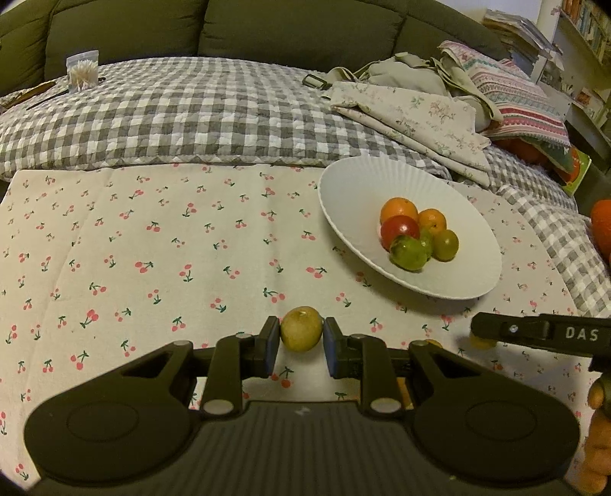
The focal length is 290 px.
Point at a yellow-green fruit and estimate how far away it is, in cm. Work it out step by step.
Pixel: (302, 324)
Edge pixels: (301, 306), (301, 351)
Apparent size = 351 - 306 = 45 px
Actual size ≈ 2.6 cm
Distance from the camera = focal length * actual size / apparent size = 290 * 2.6 / 45 = 16.8 cm
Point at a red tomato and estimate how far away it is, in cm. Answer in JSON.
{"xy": [400, 224], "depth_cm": 25.3}
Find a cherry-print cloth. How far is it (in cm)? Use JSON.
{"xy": [117, 264], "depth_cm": 21.5}
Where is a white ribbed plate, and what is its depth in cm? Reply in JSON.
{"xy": [355, 186], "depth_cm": 31.0}
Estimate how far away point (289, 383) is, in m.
0.179
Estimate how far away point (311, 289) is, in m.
0.235
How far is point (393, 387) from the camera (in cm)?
6.9
